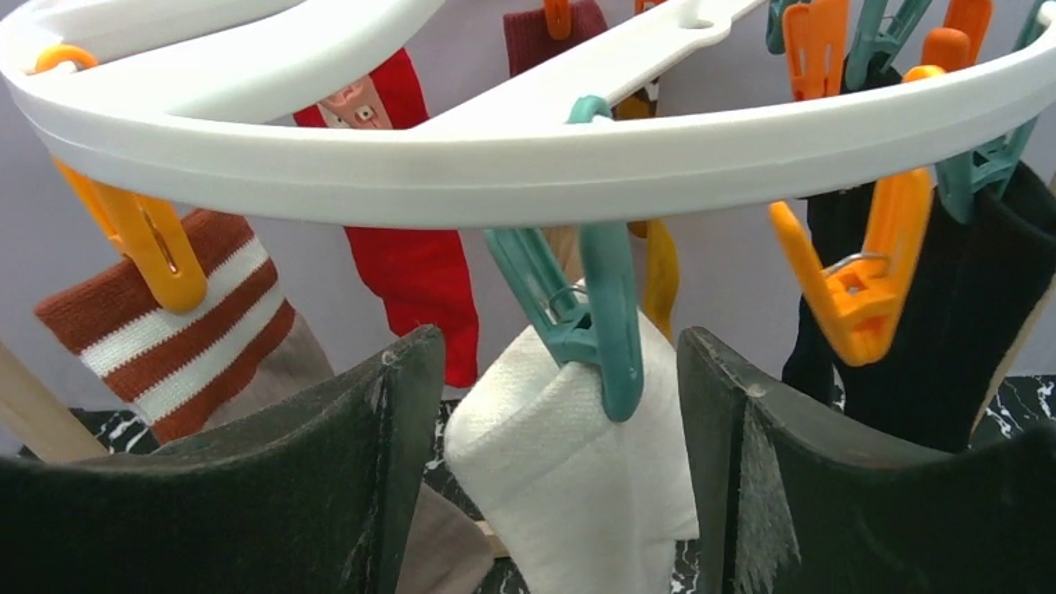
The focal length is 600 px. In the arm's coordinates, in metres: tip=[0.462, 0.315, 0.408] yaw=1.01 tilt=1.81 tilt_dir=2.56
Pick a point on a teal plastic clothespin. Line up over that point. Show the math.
Teal plastic clothespin: pixel (598, 309)
Going straight down, the gripper lands at: (556, 338)
Gap right in the picture: about 0.011 m
Gap up in the picture: about -0.011 m (as if seen from straight overhead; perspective puts the point's pixel above the landing spot)
Picture right, in the arm's axes = (cos(yaw), sin(yaw)) = (cos(1.01), sin(1.01)) = (0.532, 0.847)
Picture up, in the arm's axes = (-sin(yaw), cos(yaw)) = (-0.847, 0.532)
Move = gap right * picture right + gap up * picture up = 0.011 * (0.532, 0.847) + (-0.011) * (-0.847, 0.532) = (0.015, 0.003) m
New position = tip + move = (0.462, 0.315) + (0.015, 0.003) = (0.477, 0.318) m
Length of the move = sqrt(0.015^2 + 0.003^2) = 0.015 m
Lined up already (within 0.02 m)? 0.015 < 0.02, so yes
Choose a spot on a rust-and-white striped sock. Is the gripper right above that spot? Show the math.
Rust-and-white striped sock: pixel (166, 331)
Going straight down, the gripper lands at: (556, 338)
Gap right in the picture: about -0.119 m
Gap up in the picture: about 0.024 m
Picture right, in the arm's axes = (cos(yaw), sin(yaw)) = (cos(1.01), sin(1.01)) = (0.532, 0.847)
Picture up, in the arm's axes = (-sin(yaw), cos(yaw)) = (-0.847, 0.532)
Move = gap right * picture right + gap up * picture up = -0.119 * (0.532, 0.847) + 0.024 * (-0.847, 0.532) = (-0.084, -0.088) m
New position = tip + move = (0.462, 0.315) + (-0.084, -0.088) = (0.378, 0.227) m
Length of the move = sqrt((-0.084)^2 + (-0.088)^2) = 0.122 m
Lined up (within 0.02 m)? 0.122 >= 0.02, so no
